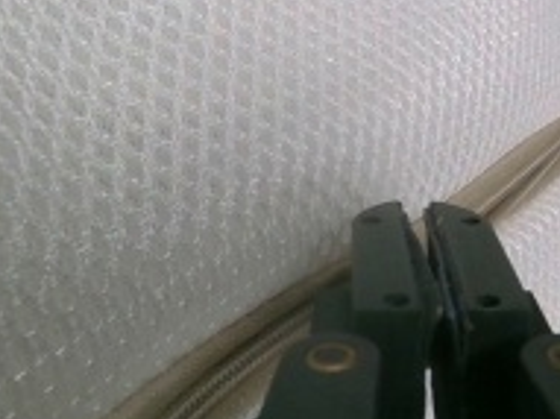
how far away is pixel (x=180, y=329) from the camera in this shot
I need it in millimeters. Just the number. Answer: 93
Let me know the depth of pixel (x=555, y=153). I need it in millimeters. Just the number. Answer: 170
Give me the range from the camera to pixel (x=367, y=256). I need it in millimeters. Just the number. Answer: 89
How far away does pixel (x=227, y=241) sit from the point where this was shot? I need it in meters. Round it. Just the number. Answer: 0.11
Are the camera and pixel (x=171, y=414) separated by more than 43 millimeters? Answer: Yes
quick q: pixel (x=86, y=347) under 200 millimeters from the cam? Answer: Yes
